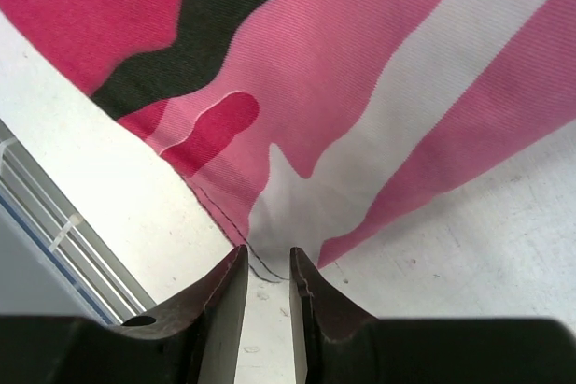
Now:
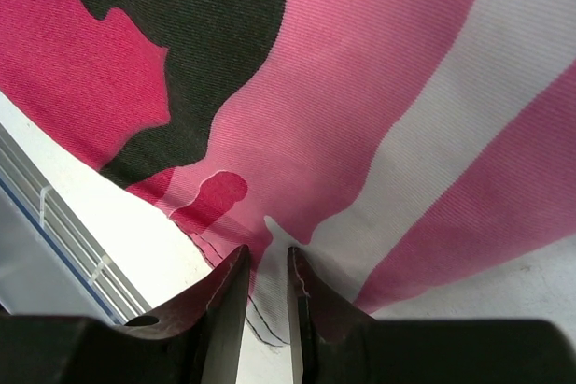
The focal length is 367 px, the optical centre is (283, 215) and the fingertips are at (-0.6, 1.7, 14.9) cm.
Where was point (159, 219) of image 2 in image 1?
[147, 158]
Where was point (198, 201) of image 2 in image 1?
[191, 139]
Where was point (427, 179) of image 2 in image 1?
[443, 84]
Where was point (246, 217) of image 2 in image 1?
[248, 150]
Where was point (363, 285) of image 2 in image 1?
[370, 206]
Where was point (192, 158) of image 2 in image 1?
[194, 86]
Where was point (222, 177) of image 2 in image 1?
[230, 103]
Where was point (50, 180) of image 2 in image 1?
[15, 131]
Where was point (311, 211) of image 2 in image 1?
[317, 137]
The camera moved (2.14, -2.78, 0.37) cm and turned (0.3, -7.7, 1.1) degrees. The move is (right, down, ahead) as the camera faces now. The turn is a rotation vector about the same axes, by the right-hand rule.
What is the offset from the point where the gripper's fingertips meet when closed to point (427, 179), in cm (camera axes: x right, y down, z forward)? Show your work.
Match in image 1: (443, 84)
Lens distortion: small
Corrected for the turn = (443, 84) rotated by (-0.3, 7.7, -1.1) degrees = (503, 73)
Parallax in y = 73 - 179 = -106 px
Pixels from centre = 73 - 215 = -142 px
Depth = (focal length × move down - pixels from centre × move ahead) / parallax = (367 × (-2.78) - (-142) × 0.37) / (-106) = (-1020.26 - (-52.54)) / (-106) = -967.72 / (-106) = 9.1 cm
Right of the camera = (x - centre x) × depth / focal length = (427 - 283) × 9.1 / 367 = 3.6 cm
Down from the camera = (y - centre y) × depth / focal length = (179 - 215) × 9.1 / 367 = -0.9 cm
From the fingertips = (right, down, depth) - fingertips = (3.6, -0.9, 9.1) - (-0.6, 1.7, 14.9) = (4.2, -2.6, -5.8) cm
Would the fingertips close on that exact spot? no
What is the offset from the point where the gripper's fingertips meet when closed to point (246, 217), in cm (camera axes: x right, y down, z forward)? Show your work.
Match in image 1: (248, 150)
Lens distortion: small
Corrected for the turn = (248, 150) rotated by (-0.3, 7.7, -1.1) degrees = (296, 152)
Parallax in y = 152 - 217 = -65 px
Pixels from centre = 152 - 215 = -63 px
Depth = (focal length × move down - pixels from centre × move ahead) / parallax = (367 × (-2.78) - (-63) × 0.37) / (-65) = (-1020.26 - (-23.31)) / (-65) = -996.95 / (-65) = 15.3 cm
Right of the camera = (x - centre x) × depth / focal length = (246 - 283) × 15.3 / 367 = -1.5 cm
Down from the camera = (y - centre y) × depth / focal length = (217 - 215) × 15.3 / 367 = 0.1 cm
From the fingertips = (right, down, depth) - fingertips = (-1.5, 0.1, 15.3) - (-0.6, 1.7, 14.9) = (-0.9, -1.6, 0.4) cm
Would the fingertips close on that exact spot? maybe
